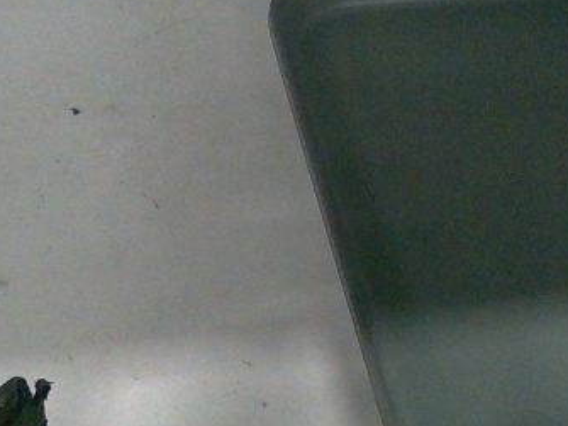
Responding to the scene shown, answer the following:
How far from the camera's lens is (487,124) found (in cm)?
19.7

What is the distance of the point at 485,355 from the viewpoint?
0.148 meters

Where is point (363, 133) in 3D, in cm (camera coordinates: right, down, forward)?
(2.1, -2.2, 18.9)

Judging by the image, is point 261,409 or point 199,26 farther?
point 199,26

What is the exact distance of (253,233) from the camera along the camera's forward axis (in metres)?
0.169

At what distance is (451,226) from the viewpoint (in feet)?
0.561

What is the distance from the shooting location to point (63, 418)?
13.7 centimetres

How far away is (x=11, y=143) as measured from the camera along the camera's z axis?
0.181 metres

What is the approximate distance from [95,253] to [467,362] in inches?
3.48

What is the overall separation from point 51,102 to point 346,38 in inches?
3.53

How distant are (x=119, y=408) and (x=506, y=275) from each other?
0.305ft

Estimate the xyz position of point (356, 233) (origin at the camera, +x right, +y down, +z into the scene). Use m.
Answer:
(0.017, 0.005, 0.167)

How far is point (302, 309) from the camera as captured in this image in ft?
0.515

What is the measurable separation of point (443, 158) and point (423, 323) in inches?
2.08

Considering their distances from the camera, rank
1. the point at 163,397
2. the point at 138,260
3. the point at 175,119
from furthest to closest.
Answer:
the point at 175,119 → the point at 138,260 → the point at 163,397

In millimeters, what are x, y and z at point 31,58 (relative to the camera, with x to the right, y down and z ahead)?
(-76, -46, 202)

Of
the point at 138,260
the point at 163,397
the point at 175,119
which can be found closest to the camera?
the point at 163,397

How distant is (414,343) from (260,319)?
0.113ft

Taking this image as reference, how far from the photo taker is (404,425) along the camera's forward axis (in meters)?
0.137

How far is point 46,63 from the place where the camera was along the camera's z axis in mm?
201

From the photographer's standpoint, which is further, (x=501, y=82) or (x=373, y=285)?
(x=501, y=82)

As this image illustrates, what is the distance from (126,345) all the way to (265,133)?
7.3cm

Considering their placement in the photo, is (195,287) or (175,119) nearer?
(195,287)
